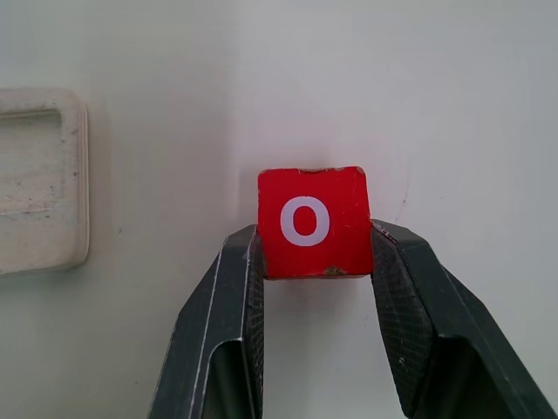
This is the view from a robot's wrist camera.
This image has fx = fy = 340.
The red block — how wide is it in reality? Report lengths in centimetres.
Just about 3.1 cm.
